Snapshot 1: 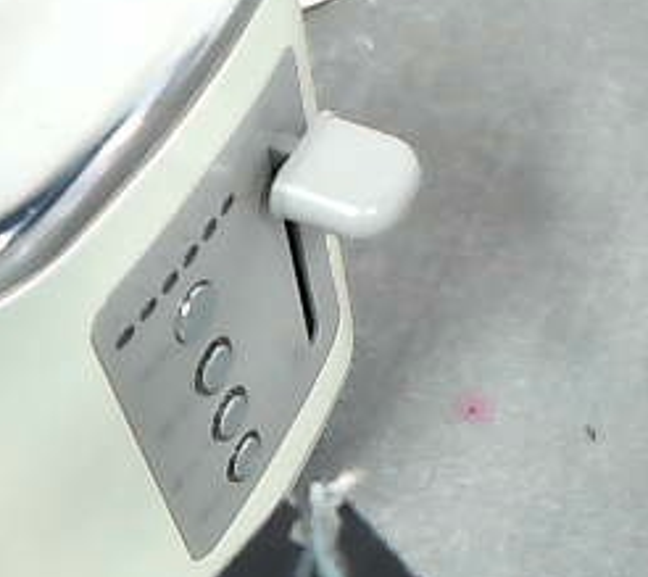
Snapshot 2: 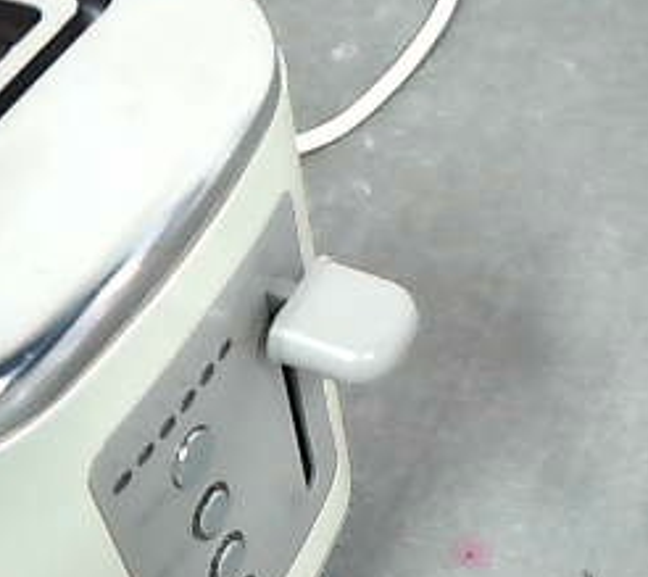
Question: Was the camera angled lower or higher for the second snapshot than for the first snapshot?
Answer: higher

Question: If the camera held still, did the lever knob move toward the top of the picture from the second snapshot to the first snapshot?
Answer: yes

